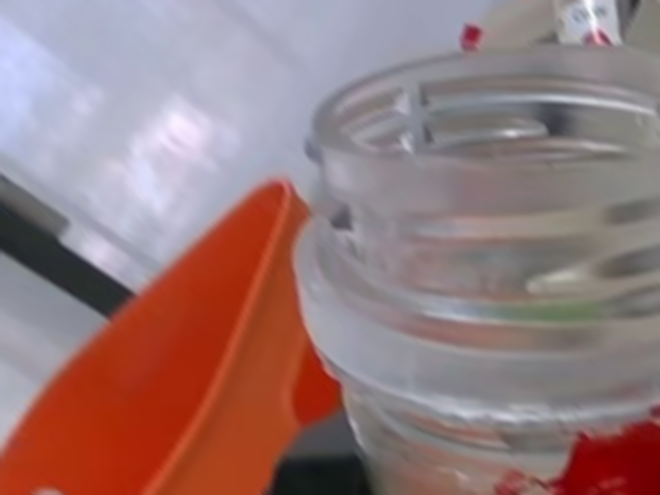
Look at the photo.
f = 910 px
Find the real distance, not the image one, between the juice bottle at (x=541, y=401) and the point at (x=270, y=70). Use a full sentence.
The segment joining the juice bottle at (x=541, y=401) and the point at (x=270, y=70) has a length of 80.3 cm.
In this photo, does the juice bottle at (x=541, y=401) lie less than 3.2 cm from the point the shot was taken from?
No
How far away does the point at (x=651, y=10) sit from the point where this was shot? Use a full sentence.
The estimated depth of the point at (x=651, y=10) from the camera is 43.2 cm.
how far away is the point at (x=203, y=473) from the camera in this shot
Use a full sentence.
In camera coordinates, the point at (x=203, y=473) has a depth of 27.3 cm.
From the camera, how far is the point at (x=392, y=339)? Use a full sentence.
The z-distance from the camera to the point at (x=392, y=339) is 6.5 cm.
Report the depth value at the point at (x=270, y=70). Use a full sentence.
The depth of the point at (x=270, y=70) is 84.3 cm.
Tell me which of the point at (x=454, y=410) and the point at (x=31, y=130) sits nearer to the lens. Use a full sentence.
Between the point at (x=454, y=410) and the point at (x=31, y=130), the one closer to the camera is the point at (x=454, y=410).
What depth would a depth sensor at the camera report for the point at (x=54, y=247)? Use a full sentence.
In this image, the depth of the point at (x=54, y=247) is roughly 70.1 cm.
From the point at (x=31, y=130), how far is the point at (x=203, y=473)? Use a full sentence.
Taking depth into account, the point at (x=31, y=130) and the point at (x=203, y=473) are 52.7 cm apart.
